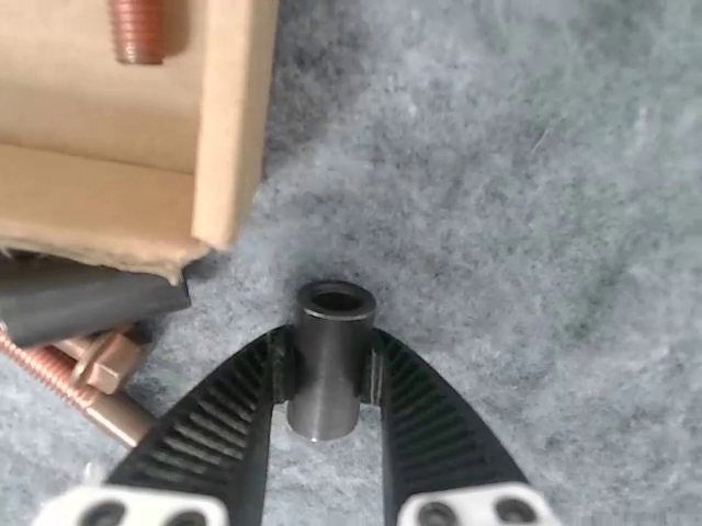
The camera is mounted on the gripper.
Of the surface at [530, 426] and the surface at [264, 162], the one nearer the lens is the surface at [264, 162].
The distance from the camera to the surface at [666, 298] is 12.0 cm.
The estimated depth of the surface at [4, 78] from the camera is 10.4 cm.
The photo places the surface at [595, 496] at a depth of 13.9 cm.
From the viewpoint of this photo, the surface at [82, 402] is 12.0 cm away.
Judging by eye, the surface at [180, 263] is 7.7 cm from the camera.
